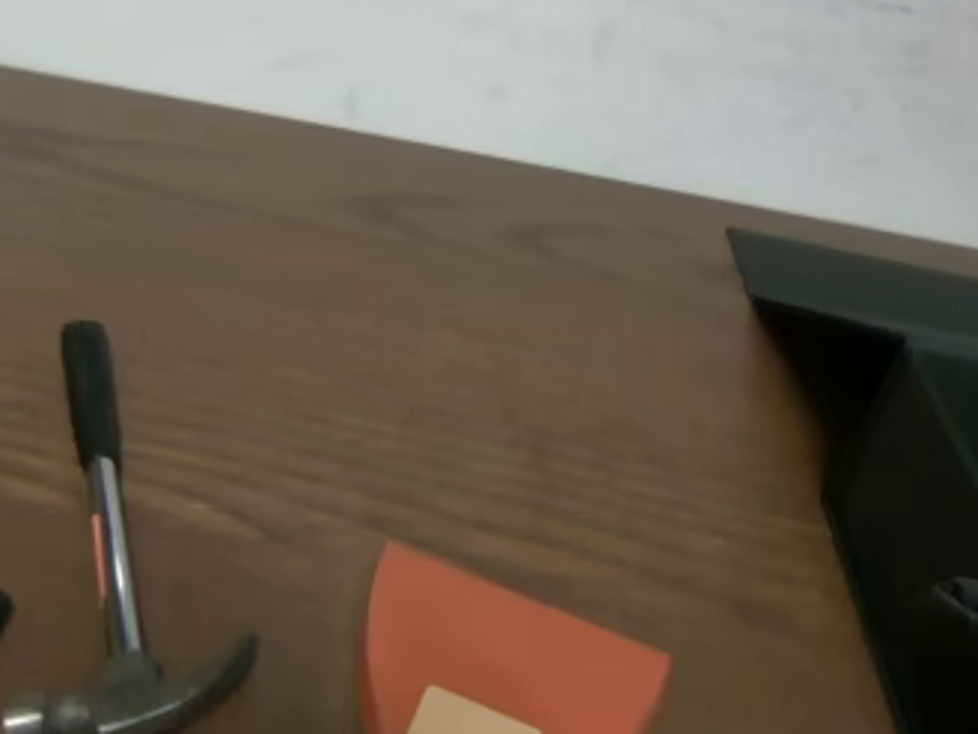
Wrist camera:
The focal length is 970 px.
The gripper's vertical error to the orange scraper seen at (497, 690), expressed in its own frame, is 15.0 centimeters down.
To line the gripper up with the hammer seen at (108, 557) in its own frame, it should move 10.1 centimeters left and 12.8 centimeters down.
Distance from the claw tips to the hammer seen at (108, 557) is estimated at 22.5 centimeters.
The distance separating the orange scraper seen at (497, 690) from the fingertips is 19.6 centimeters.
